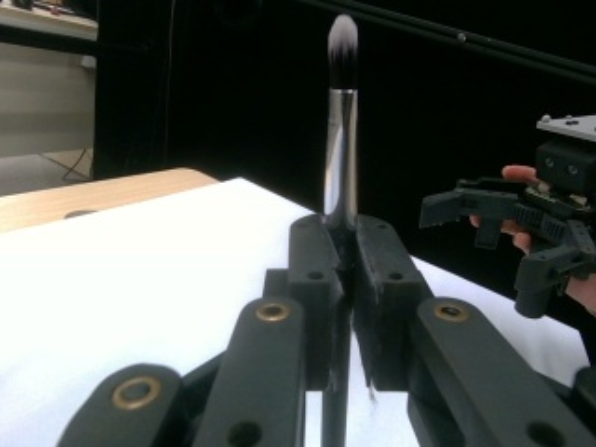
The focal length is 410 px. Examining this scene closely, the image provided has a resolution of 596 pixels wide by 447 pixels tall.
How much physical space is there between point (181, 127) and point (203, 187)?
3.355 ft

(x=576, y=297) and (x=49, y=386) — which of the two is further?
(x=576, y=297)

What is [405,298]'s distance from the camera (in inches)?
2.88

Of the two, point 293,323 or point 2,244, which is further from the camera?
point 2,244

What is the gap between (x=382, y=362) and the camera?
7.8 cm

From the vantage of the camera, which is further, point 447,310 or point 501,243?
point 501,243

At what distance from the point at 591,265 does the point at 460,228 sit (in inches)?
35.68

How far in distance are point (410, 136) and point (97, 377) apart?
3.402 feet

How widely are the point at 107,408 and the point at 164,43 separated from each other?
4.815 ft

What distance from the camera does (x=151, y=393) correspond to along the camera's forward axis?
0.05m

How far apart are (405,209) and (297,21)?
0.66 meters

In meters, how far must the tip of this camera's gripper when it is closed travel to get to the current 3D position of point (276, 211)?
0.44

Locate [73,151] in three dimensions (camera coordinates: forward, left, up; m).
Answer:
(1.850, 1.029, 0.329)

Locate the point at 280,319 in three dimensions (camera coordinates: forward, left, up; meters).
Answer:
(0.068, 0.003, -0.016)

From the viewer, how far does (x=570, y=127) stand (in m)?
0.28

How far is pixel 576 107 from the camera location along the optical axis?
939mm

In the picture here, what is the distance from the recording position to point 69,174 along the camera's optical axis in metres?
1.88

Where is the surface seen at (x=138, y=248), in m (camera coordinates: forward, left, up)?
(0.376, 0.148, -0.023)

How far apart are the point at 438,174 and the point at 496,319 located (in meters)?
0.73

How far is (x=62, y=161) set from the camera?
1864 millimetres

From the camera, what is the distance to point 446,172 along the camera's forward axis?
1097 millimetres

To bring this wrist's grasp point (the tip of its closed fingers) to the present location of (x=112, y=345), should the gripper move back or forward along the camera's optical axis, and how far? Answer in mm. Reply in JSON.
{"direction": "forward", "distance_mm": 150}

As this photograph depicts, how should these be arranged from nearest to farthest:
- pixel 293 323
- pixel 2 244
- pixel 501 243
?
pixel 293 323 < pixel 2 244 < pixel 501 243

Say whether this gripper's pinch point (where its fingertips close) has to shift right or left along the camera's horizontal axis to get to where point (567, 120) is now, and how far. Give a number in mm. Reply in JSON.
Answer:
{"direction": "right", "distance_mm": 192}

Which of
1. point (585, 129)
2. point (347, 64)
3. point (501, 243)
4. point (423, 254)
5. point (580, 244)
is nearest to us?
point (347, 64)

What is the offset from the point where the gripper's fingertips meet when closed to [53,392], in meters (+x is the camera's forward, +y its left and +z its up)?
(0.108, 0.145, -0.085)

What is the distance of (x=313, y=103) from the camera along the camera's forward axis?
125.0cm
